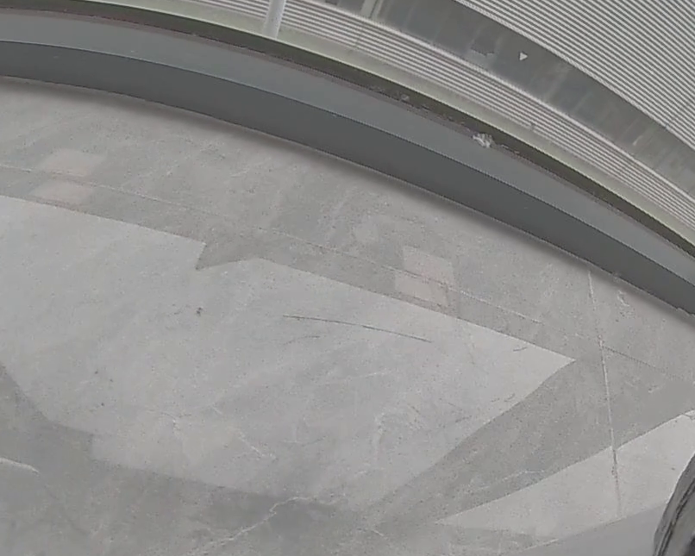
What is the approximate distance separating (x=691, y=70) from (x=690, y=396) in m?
0.367

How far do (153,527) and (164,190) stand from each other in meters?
0.260

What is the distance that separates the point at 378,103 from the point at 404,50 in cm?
6.1

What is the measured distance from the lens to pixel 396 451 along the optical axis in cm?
28.9

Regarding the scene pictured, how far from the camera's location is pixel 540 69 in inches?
16.92

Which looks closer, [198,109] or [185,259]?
[185,259]

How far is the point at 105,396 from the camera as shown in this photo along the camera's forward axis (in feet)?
0.876

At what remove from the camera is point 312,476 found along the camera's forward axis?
0.266m

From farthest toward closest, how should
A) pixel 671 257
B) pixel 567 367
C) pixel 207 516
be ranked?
pixel 671 257 → pixel 567 367 → pixel 207 516

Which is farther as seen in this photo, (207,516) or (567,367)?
(567,367)

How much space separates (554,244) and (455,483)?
1.029ft

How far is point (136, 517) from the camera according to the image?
0.228 m

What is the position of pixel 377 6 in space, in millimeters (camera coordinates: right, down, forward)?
(18, -265, 424)

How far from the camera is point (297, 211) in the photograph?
39.8 centimetres

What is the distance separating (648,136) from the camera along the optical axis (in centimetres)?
44.2

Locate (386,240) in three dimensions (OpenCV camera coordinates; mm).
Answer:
(34, -34, 407)

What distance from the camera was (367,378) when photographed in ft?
1.045

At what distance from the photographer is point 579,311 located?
429mm

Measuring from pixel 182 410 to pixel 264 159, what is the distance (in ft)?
0.808

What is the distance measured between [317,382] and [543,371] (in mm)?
206

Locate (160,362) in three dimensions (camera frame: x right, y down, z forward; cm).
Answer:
(-12.4, 5.0, 29.0)

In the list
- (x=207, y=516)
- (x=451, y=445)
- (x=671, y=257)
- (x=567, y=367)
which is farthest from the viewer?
(x=671, y=257)

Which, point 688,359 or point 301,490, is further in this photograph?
point 688,359
